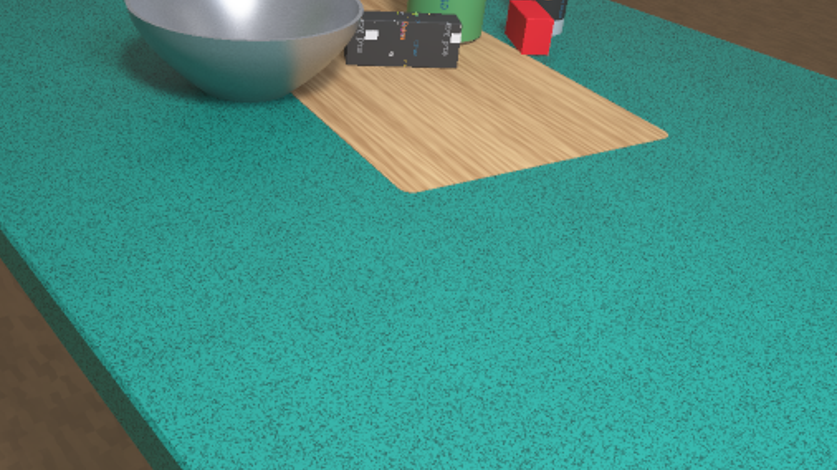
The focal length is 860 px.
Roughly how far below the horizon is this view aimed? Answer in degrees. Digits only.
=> 32
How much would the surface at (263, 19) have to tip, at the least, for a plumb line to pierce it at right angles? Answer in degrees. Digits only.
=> 50
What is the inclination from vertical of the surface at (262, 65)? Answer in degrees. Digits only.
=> 31
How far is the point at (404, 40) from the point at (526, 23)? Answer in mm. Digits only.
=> 126
